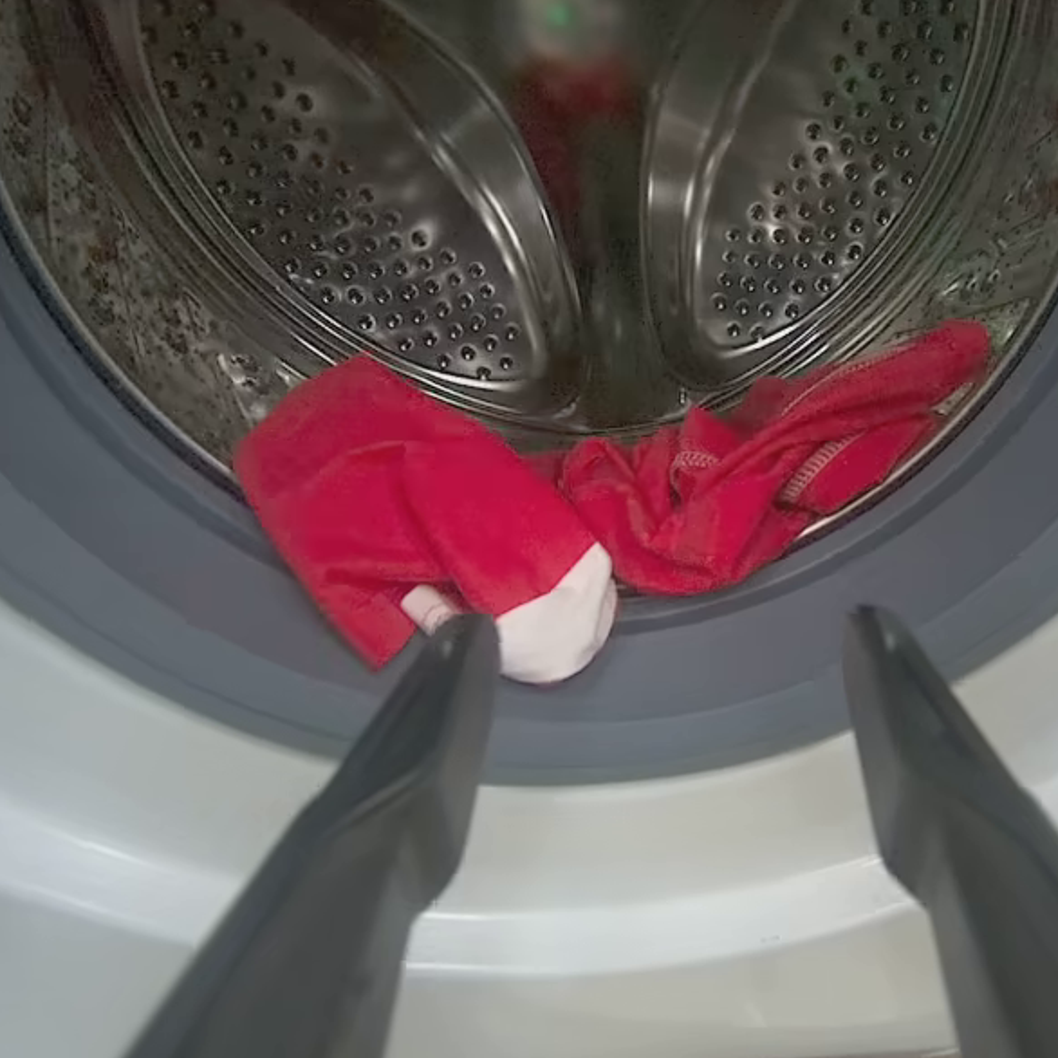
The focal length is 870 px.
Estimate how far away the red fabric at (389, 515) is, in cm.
27.6
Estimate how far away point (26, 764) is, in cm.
24.8
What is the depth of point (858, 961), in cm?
32.9
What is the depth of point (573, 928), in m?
0.312
